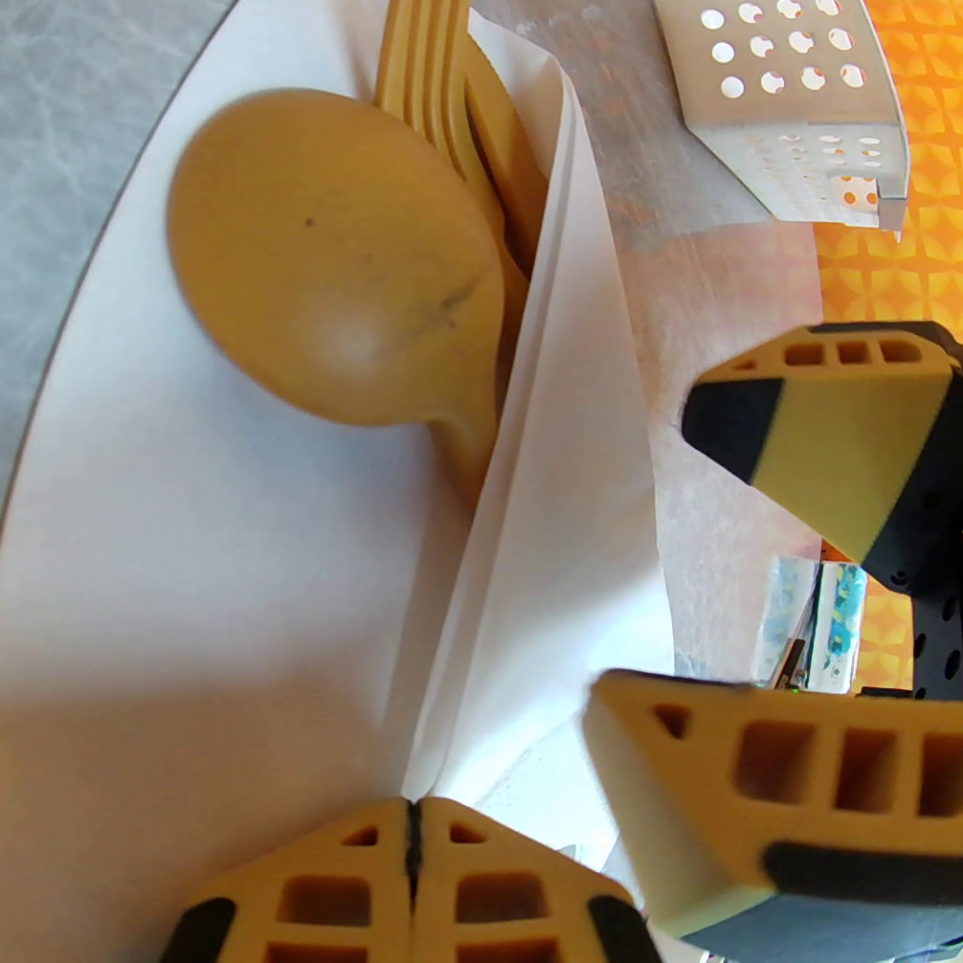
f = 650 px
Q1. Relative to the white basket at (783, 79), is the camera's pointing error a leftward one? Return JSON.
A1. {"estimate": "yes"}

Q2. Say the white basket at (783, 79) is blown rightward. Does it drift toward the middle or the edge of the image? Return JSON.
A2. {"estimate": "the edge"}

